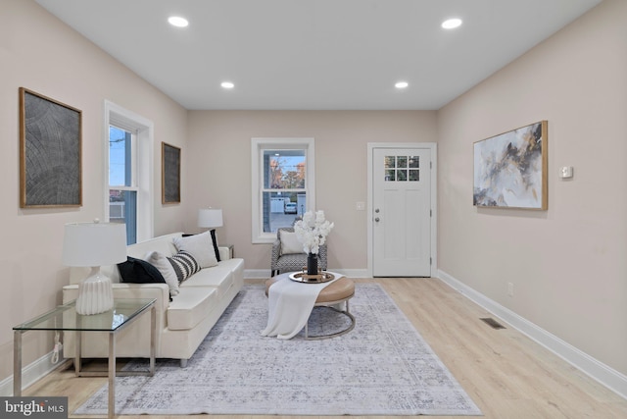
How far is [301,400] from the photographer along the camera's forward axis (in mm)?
1989

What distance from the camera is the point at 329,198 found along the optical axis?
498 centimetres

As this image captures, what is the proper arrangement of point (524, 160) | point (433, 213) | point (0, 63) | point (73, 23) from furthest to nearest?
1. point (433, 213)
2. point (524, 160)
3. point (73, 23)
4. point (0, 63)

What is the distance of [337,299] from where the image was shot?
2.83 metres

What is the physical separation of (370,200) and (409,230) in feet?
2.49

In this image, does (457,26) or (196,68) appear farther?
(196,68)

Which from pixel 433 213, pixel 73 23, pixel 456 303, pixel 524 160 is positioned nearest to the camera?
pixel 73 23

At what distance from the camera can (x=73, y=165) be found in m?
2.57

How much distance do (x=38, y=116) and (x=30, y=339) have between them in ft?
5.00

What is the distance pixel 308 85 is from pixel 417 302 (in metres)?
2.90

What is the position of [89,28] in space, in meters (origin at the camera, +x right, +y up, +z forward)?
(-1.79, 1.44, 2.59)

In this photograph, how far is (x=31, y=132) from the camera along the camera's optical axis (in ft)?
7.16

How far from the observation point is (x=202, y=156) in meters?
4.96

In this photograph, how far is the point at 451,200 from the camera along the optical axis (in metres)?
4.59

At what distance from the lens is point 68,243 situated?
198 centimetres

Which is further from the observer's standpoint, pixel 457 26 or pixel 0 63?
pixel 457 26

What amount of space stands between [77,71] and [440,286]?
15.5ft

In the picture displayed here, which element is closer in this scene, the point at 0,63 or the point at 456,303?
the point at 0,63

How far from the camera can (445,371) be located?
7.63 ft

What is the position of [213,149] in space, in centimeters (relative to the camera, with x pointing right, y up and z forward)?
(-154, 92, 496)

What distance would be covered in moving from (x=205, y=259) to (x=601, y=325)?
3.55 metres

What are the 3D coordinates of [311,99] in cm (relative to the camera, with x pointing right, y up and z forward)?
(-3, 150, 442)

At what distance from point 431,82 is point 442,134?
1.23 meters
